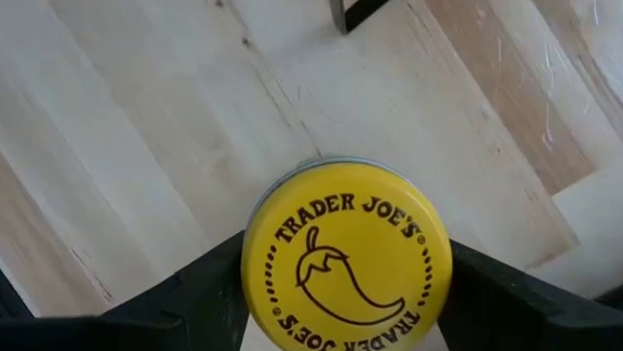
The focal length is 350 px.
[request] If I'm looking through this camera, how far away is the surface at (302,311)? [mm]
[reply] 80 millimeters
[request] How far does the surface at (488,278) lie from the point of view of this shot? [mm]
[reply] 72 millimeters
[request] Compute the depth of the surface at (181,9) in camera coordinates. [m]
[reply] 0.204 meters
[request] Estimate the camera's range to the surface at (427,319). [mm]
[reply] 81 millimeters
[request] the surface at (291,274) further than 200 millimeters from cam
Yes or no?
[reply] no
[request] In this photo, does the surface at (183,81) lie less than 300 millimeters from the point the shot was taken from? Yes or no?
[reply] yes
